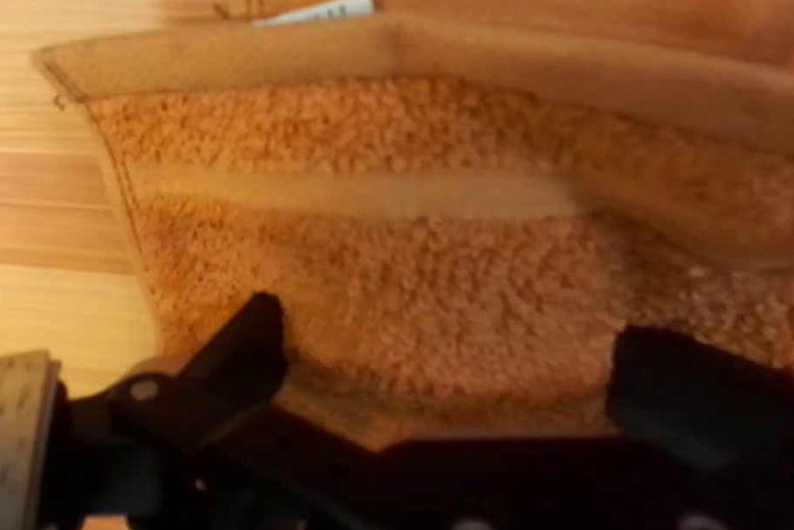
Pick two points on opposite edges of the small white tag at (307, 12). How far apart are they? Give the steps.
Real size ≈ 2.6 cm
Edge pixels: (252, 22), (373, 1)
Size in pixels = √((373 - 252)² + (22 - 1)²) = 123 px
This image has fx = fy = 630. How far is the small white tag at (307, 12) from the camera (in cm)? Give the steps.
Distance = focal length × real size / size in pixels = 630 × 2.6 / 123 = 13.3 cm
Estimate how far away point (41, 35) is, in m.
0.149
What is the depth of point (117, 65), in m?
0.140
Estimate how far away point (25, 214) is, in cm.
16.6
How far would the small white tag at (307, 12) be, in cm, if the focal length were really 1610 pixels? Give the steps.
Distance = focal length × real size / size in pixels = 1610 × 2.6 / 123 = 34.0 cm
